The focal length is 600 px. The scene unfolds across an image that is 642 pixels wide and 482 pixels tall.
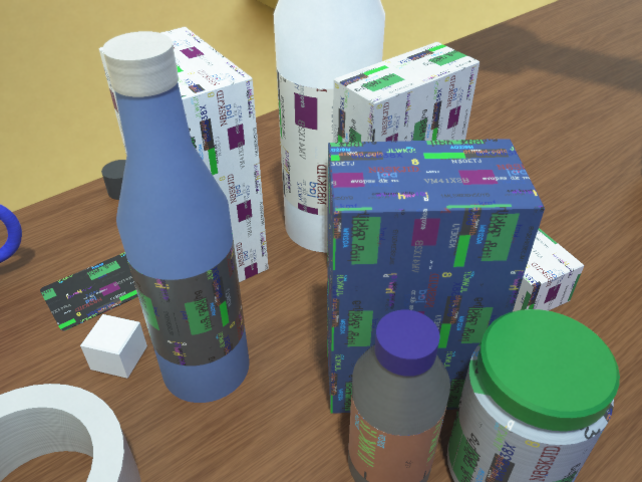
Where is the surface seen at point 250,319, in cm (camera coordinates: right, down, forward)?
(-5.3, 5.9, 44.7)

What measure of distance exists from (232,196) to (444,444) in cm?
21.6

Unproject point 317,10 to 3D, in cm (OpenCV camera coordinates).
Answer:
(-0.2, -14.4, 37.5)

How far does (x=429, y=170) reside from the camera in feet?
0.99

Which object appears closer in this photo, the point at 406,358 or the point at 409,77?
the point at 406,358

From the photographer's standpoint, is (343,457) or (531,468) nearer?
(531,468)

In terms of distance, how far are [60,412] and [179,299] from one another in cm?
9.5

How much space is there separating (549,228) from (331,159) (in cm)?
29.3

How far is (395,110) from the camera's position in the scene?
355 millimetres

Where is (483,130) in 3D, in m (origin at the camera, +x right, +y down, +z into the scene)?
(0.176, -0.120, 0.648)

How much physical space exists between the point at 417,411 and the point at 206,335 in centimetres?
13.4

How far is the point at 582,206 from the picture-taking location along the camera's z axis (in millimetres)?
548

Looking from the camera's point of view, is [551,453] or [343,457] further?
[343,457]

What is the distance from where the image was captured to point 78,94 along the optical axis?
2.37 m

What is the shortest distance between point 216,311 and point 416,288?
0.12m

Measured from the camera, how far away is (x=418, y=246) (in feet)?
0.96

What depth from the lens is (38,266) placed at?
0.49 metres

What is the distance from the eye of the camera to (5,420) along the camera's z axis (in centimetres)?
33.5

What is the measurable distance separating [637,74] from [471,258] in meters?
0.59

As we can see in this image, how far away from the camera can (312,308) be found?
456 millimetres

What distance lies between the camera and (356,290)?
1.022 feet
